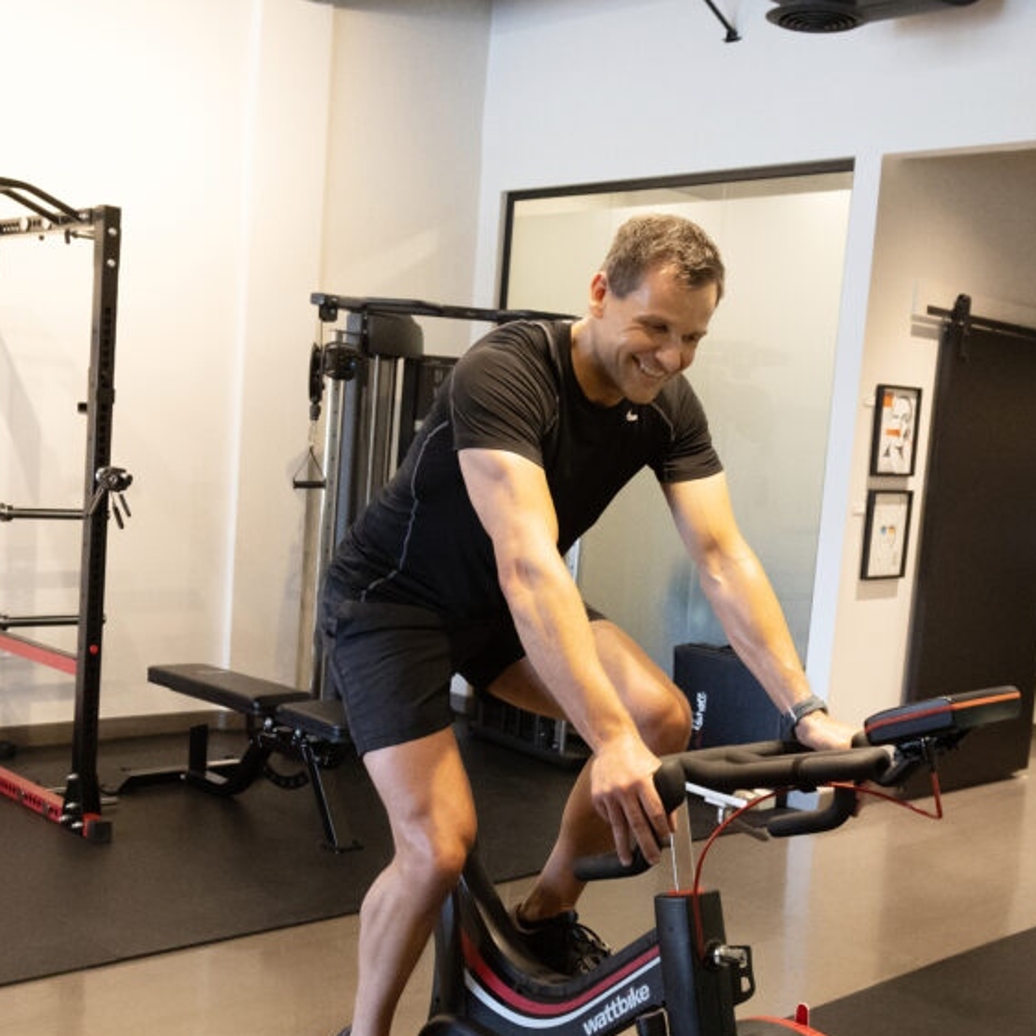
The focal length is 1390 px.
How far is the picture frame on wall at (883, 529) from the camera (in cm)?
557.4
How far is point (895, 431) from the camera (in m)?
5.516
